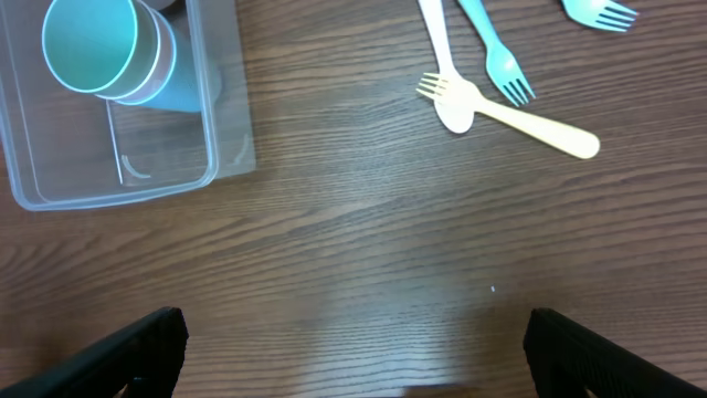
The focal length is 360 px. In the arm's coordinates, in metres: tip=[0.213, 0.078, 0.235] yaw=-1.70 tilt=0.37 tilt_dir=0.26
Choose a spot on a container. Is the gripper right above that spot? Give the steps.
Container: pixel (99, 154)
Spot straight below the gripper: (390, 212)
Gap right in the image ≈ -0.319 m
Gap up in the image ≈ 0.056 m
Image right, in the arm's axes = (cos(yaw), sin(yaw)) = (cos(-1.70), sin(-1.70)) = (-0.129, -0.992)
Image up, in the arm's axes = (-sin(yaw), cos(yaw)) = (0.992, -0.129)
Move = gap right × image right + gap up × image up = -0.319 × (-0.129, -0.992) + 0.056 × (0.992, -0.129) = (0.097, 0.309) m
New position = tip + move = (0.213, 0.078) + (0.097, 0.309) = (0.310, 0.387) m
Distance to move = √(0.097² + 0.309²) = 0.324 m
Lined up (within 0.02 m)? 0.324 ≥ 0.02, so no
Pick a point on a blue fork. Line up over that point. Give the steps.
Blue fork: pixel (504, 71)
Spot straight below the gripper: (390, 212)
Gap right in the image ≈ 0.095 m
Gap up in the image ≈ 0.124 m
Image right, in the arm's axes = (cos(yaw), sin(yaw)) = (cos(-1.70), sin(-1.70)) = (-0.129, -0.992)
Image up, in the arm's axes = (-sin(yaw), cos(yaw)) = (0.992, -0.129)
Move = gap right × image right + gap up × image up = 0.095 × (-0.129, -0.992) + 0.124 × (0.992, -0.129) = (0.111, -0.110) m
New position = tip + move = (0.213, 0.078) + (0.111, -0.110) = (0.324, -0.032) m
Distance to move = √(0.111² + (-0.110)²) = 0.156 m
Lined up before moving (within 0.02 m)? 0.156 ≥ 0.02, so no
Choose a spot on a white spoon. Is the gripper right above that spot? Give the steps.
White spoon: pixel (455, 116)
Spot straight below the gripper: (390, 212)
Gap right in the image ≈ 0.055 m
Gap up in the image ≈ 0.086 m
Image right, in the arm's axes = (cos(yaw), sin(yaw)) = (cos(-1.70), sin(-1.70)) = (-0.129, -0.992)
Image up, in the arm's axes = (-sin(yaw), cos(yaw)) = (0.992, -0.129)
Move = gap right × image right + gap up × image up = 0.055 × (-0.129, -0.992) + 0.086 × (0.992, -0.129) = (0.078, -0.066) m
New position = tip + move = (0.213, 0.078) + (0.078, -0.066) = (0.291, 0.012) m
Distance to move = √(0.078² + (-0.066)²) = 0.102 m
Lined up (within 0.02 m)? 0.102 ≥ 0.02, so no
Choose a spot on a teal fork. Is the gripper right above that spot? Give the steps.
Teal fork: pixel (612, 16)
Spot straight below the gripper: (390, 212)
Gap right in the image ≈ 0.176 m
Gap up in the image ≈ 0.164 m
Image right, in the arm's axes = (cos(yaw), sin(yaw)) = (cos(-1.70), sin(-1.70)) = (-0.129, -0.992)
Image up, in the arm's axes = (-sin(yaw), cos(yaw)) = (0.992, -0.129)
Move = gap right × image right + gap up × image up = 0.176 × (-0.129, -0.992) + 0.164 × (0.992, -0.129) = (0.140, -0.196) m
New position = tip + move = (0.213, 0.078) + (0.140, -0.196) = (0.353, -0.118) m
Distance to move = √(0.140² + (-0.196)²) = 0.241 m
Lined up (within 0.02 m)? 0.241 ≥ 0.02, so no
